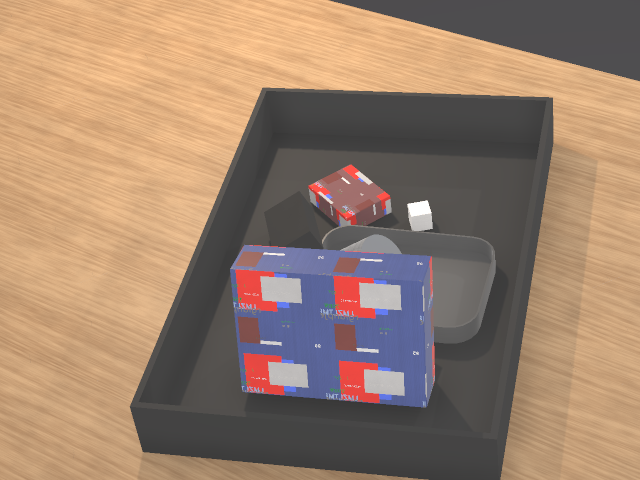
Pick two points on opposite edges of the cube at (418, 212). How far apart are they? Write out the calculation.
Physical size ≈ 3.7 cm
Opposite edges: (417, 202), (422, 230)
Size in the image = sqrt((422 - 417)^2 + (230 - 202)^2) = 28 px
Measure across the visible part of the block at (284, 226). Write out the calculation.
Physical size ≈ 6.0 cm
Opposite edges: (268, 231), (314, 219)
Size in the image = sqrt((314 - 268)^2 + (231 - 219)^2) = 48 px
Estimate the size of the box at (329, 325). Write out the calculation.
Physical size ≈ 21.9 cm
Opposite edges: (235, 320), (433, 332)
Size in the image = sqrt((433 - 235)^2 + (332 - 320)^2) = 198 px
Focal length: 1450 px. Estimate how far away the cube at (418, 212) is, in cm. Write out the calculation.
Depth = focal length * physical size / size in the image = 1450 * 3.7 / 28 = 191.6 cm
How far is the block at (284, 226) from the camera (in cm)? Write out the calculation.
Depth = focal length * physical size / size in the image = 1450 * 6.0 / 48 = 181.2 cm
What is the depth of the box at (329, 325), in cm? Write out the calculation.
Depth = focal length * physical size / size in the image = 1450 * 21.9 / 198 = 160.4 cm
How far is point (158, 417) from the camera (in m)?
1.581
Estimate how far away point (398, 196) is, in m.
1.915
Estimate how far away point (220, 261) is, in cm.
184.5
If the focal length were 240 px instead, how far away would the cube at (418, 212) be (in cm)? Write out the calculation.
Depth = focal length * physical size / size in the image = 240 * 3.7 / 28 = 31.7 cm
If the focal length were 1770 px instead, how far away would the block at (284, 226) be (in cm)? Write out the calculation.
Depth = focal length * physical size / size in the image = 1770 * 6.0 / 48 = 221.2 cm
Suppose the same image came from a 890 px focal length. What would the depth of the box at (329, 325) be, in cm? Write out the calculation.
Depth = focal length * physical size / size in the image = 890 * 21.9 / 198 = 98.4 cm
